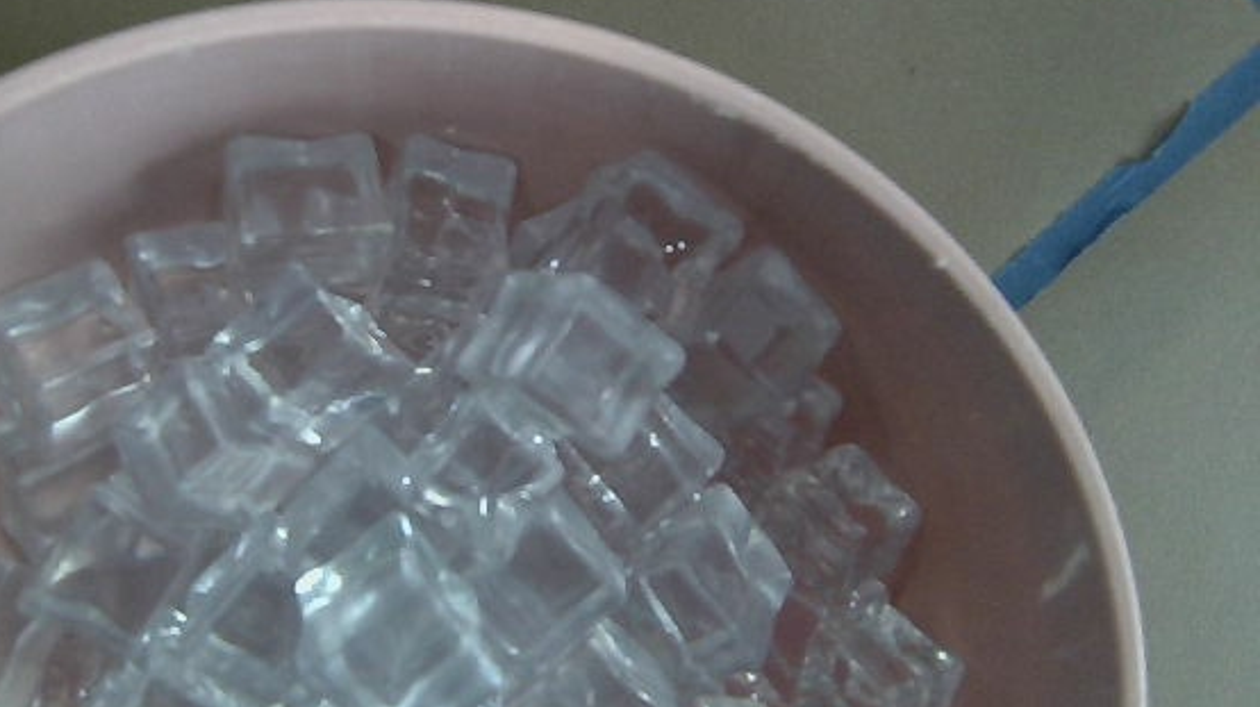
Is the horizontal gap from the ice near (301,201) to the right edge bigger than half the image width?
Yes.
If the camera turned away from the ice by mistake, from which edge of the view would the ice leave, left or right?
Left.
